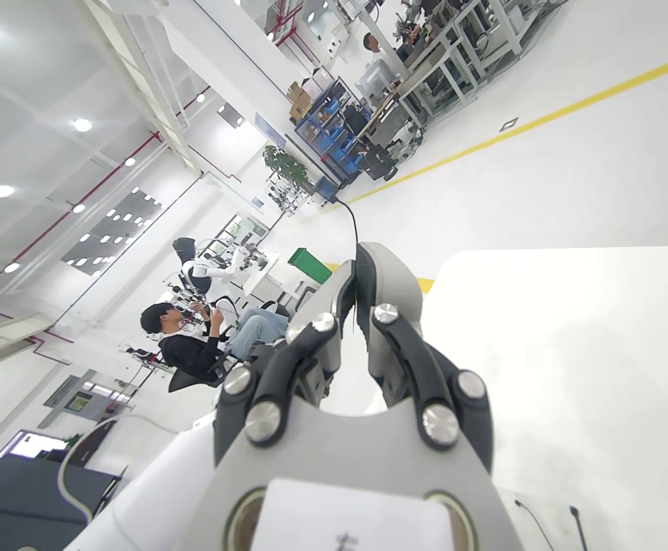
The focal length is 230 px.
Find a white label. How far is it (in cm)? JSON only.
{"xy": [302, 515], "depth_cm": 4.3}
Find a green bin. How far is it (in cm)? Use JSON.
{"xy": [302, 259], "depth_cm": 255.5}
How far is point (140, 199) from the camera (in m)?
5.24
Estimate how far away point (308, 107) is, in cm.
405.0
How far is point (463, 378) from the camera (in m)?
0.07
